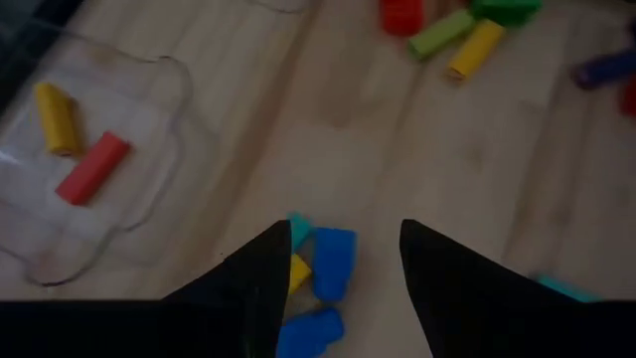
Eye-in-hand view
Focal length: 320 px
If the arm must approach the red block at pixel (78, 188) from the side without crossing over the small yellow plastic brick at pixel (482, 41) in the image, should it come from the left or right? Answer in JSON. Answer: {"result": "left"}
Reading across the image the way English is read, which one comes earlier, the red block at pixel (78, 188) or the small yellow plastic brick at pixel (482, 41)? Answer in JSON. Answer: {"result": "the red block"}
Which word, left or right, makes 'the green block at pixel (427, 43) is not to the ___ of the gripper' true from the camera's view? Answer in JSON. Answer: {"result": "left"}
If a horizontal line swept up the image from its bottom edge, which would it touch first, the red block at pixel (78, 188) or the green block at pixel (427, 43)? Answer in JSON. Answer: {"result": "the red block"}
